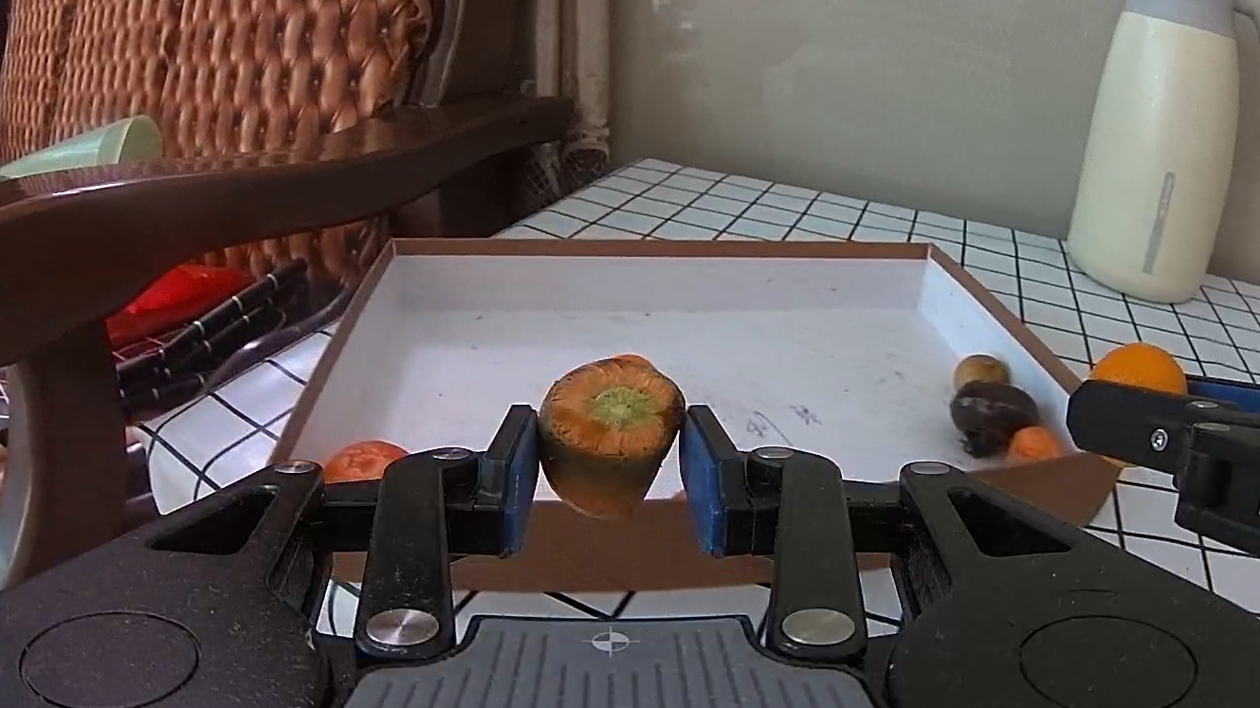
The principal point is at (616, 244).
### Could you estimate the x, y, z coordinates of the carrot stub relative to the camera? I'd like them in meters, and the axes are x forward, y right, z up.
(0.133, 0.000, -0.035)

